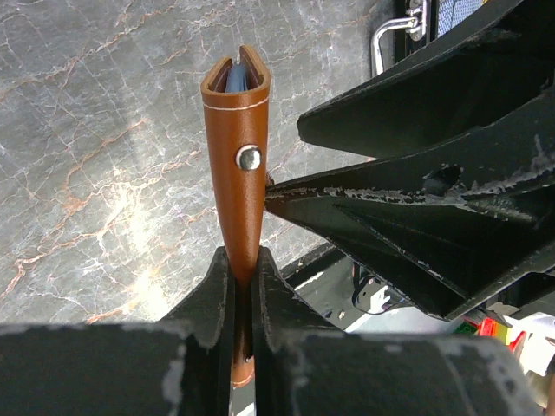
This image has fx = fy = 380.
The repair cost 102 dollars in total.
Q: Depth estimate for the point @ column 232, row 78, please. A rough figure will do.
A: 10 cm
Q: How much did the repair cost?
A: 102 dollars
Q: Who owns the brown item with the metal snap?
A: The photo doesn't show who owns it.
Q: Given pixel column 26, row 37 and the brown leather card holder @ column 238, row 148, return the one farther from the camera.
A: pixel column 26, row 37
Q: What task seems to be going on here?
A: Gripping or moving a small leather-like item
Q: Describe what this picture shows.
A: A folded brown leather-like item with a metal snap is between black gripper fingers, above a grey marbled surface with other objects at the right.
